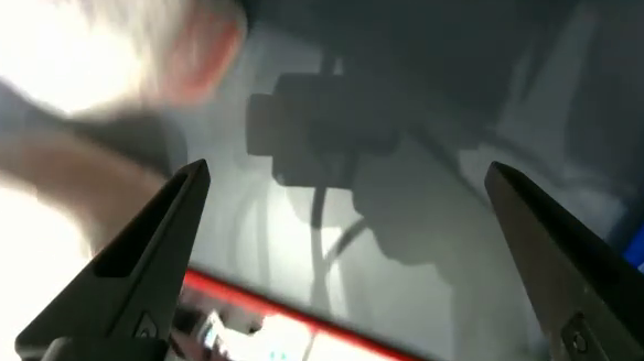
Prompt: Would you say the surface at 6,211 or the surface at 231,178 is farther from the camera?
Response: the surface at 231,178

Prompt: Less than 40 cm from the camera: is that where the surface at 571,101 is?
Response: yes

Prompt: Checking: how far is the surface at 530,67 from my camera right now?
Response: about 17 cm

